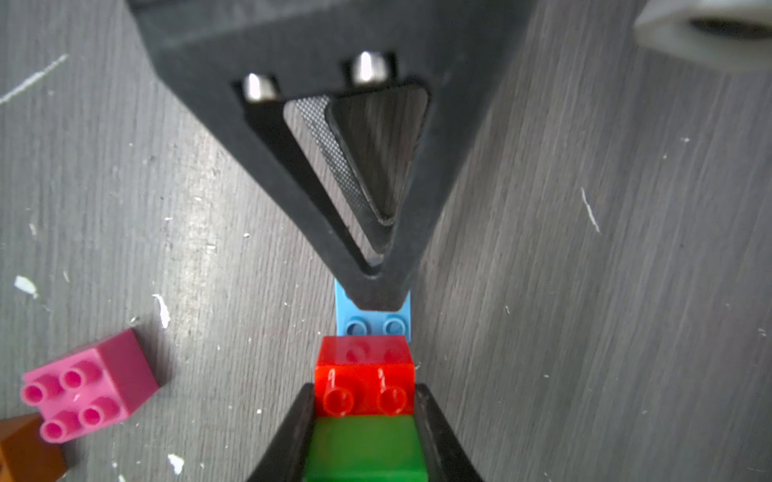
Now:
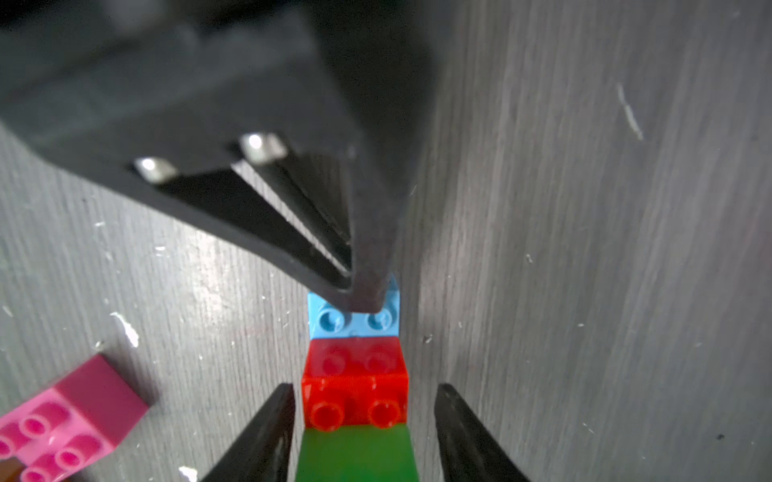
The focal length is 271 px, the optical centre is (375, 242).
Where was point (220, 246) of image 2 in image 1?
[261, 252]
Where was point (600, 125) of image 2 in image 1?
[567, 215]
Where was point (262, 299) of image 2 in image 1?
[284, 305]
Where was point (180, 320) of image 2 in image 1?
[210, 311]
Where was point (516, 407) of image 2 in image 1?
[485, 445]
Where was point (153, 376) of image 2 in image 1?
[172, 358]
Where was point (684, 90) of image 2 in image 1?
[629, 202]
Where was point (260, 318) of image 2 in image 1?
[278, 321]
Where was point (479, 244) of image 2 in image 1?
[468, 290]
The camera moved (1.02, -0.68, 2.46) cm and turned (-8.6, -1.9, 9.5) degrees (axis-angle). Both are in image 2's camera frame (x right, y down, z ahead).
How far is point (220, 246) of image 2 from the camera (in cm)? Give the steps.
Same point in image 1: (261, 252)
Lens distortion: small
With the camera's turn undone = (261, 252) rotated by (8.6, 1.9, -9.5) degrees = (271, 229)
Parallax in x = 271 - 220 = 51 px
Pixels from centre = 271 - 375 = -104 px
Depth = (focal length · move right - pixels from centre · move ahead) / parallax = (271 · 1.02 - (-104) · 2.46) / 51 = (276.42 - (-255.84)) / 51 = 532.26 / 51 = 10.4 cm
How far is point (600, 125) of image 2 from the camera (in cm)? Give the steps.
Same point in image 1: (567, 215)
Lens distortion: small
With the camera's turn undone = (567, 215) rotated by (8.6, 1.9, -9.5) degrees = (577, 137)
Parallax in x = 577 - 600 = -23 px
Pixels from centre = 577 - 375 = 202 px
Depth = (focal length · move right - pixels from centre · move ahead) / parallax = (271 · 1.02 - 202 · 2.46) / (-23) = (276.42 - 496.92) / (-23) = -220.5 / (-23) = 9.6 cm
